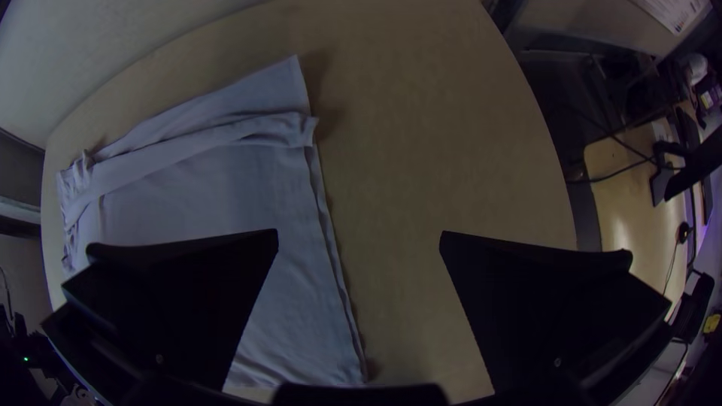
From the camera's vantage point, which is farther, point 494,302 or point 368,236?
point 368,236

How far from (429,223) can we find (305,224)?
5.12 inches

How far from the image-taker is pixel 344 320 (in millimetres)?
238

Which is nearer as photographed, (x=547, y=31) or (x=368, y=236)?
(x=368, y=236)

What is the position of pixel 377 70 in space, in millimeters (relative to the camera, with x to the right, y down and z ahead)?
(23, -126, 305)

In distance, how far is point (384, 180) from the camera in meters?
0.273

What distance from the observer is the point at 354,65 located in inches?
12.07

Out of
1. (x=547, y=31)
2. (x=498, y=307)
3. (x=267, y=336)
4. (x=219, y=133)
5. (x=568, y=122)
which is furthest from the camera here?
(x=568, y=122)

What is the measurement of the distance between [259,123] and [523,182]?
1.046 feet

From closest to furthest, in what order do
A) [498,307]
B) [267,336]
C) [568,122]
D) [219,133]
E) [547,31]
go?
[498,307] < [267,336] < [219,133] < [547,31] < [568,122]

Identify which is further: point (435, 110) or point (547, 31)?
point (547, 31)

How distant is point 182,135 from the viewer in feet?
0.912

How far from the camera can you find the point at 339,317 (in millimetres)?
239

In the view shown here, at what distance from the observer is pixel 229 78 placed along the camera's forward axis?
0.309 metres

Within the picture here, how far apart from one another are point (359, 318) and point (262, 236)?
0.662 feet

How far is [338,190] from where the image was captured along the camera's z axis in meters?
0.272

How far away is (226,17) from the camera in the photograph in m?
0.341

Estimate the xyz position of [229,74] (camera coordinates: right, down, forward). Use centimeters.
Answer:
(-18.1, -13.6, 31.1)

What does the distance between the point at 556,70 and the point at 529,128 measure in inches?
64.14

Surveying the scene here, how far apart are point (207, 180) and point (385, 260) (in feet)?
0.744

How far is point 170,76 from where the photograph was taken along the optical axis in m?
0.318

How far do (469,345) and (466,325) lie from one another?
0.028 m

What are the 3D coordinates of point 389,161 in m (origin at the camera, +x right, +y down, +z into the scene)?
(0.033, -0.011, 0.278)
